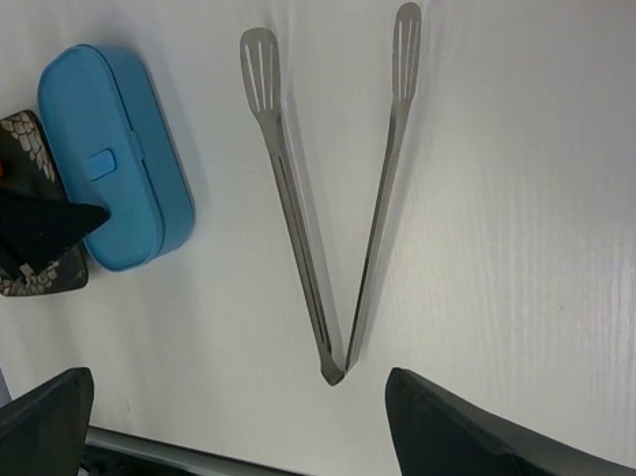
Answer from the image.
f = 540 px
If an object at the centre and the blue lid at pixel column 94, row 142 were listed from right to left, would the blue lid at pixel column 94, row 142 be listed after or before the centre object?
after
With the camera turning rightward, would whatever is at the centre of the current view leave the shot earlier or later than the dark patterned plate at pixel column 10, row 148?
later
